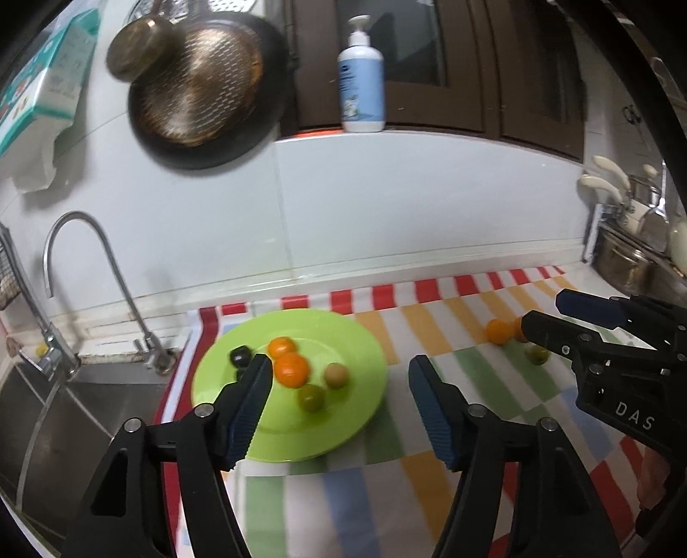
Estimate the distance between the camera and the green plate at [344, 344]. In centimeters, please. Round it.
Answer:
31 cm
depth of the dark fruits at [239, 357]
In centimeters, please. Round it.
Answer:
28 cm
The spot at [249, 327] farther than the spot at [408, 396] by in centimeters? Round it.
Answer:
9 cm
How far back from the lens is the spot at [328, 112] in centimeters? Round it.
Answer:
33 cm
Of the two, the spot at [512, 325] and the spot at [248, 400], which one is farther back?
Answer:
The spot at [512, 325]
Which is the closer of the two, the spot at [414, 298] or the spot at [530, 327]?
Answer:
The spot at [530, 327]
